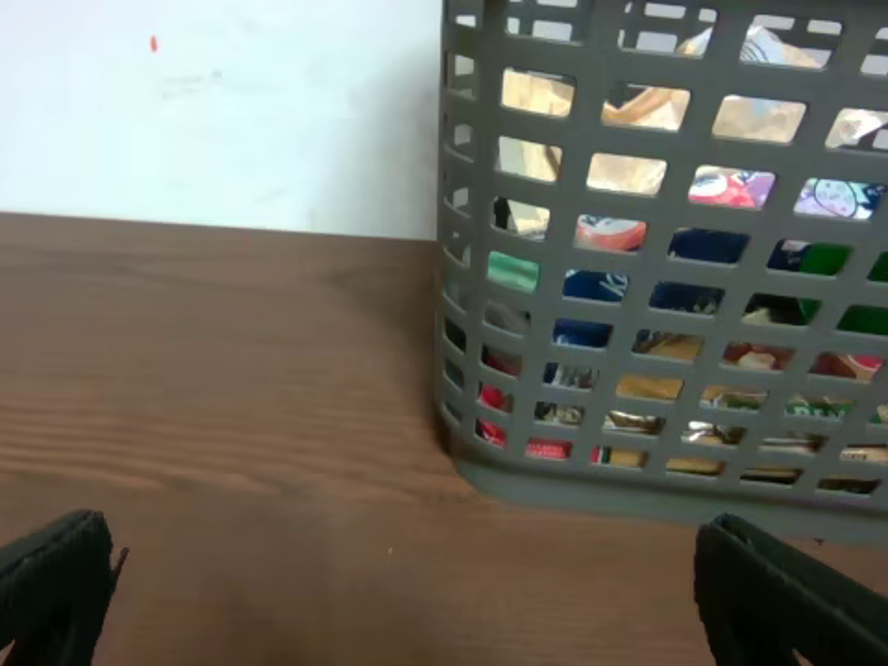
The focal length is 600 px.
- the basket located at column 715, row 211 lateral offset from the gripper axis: Right: 0.110 m
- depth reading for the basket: 0.211 m
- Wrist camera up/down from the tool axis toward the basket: Up
